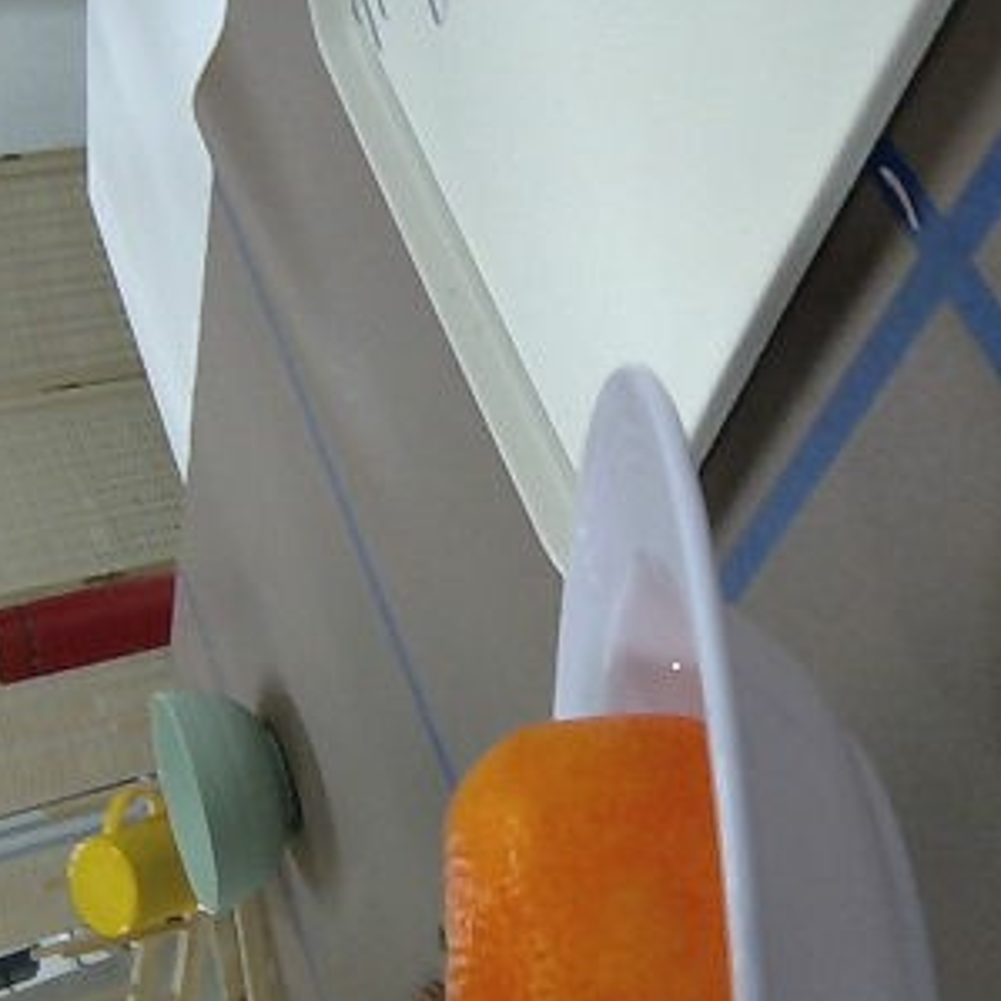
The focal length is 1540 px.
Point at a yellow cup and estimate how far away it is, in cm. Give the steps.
Pixel: (132, 892)
Opposite edges: (104, 811), (145, 932)
Span in pixels = sqrt((145 - 104)^2 + (932 - 811)^2) = 128 px
Real span ≈ 8.1 cm
Depth = focal length * real span / span in pixels = 1540 * 8.1 / 128 = 97.5 cm
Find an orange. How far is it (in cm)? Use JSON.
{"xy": [584, 868], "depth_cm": 21.8}
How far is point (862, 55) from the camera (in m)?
0.29
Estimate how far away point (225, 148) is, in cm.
72.2
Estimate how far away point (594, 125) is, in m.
0.39
